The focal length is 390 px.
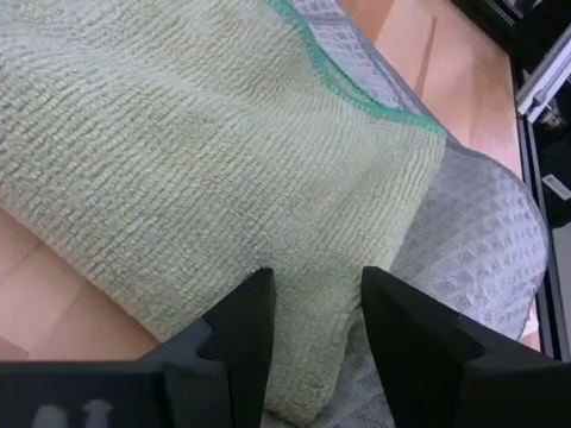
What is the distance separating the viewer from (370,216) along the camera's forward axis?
5.02 inches

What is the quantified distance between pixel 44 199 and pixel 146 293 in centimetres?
3.2

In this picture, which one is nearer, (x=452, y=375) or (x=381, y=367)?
(x=452, y=375)

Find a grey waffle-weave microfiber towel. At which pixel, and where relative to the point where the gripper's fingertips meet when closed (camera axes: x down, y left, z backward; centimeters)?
[479, 249], offset (-0.8, -6.0, -2.6)

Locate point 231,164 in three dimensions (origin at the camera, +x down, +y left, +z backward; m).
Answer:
(-0.015, 0.016, -0.114)

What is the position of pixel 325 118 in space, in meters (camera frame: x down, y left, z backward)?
(-0.036, -0.015, -0.146)

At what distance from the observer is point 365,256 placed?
0.121 metres

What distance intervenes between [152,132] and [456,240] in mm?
108

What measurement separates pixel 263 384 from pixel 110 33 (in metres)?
0.107

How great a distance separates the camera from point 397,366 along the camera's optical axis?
3.14 inches

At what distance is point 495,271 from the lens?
0.132 metres

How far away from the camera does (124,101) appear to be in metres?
0.103

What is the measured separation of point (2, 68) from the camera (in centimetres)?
8.8

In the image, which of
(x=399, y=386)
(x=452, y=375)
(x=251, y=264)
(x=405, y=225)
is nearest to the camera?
(x=452, y=375)

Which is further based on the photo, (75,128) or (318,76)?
(318,76)

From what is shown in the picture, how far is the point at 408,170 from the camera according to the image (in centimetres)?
14.2

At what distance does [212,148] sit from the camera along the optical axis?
0.372 ft
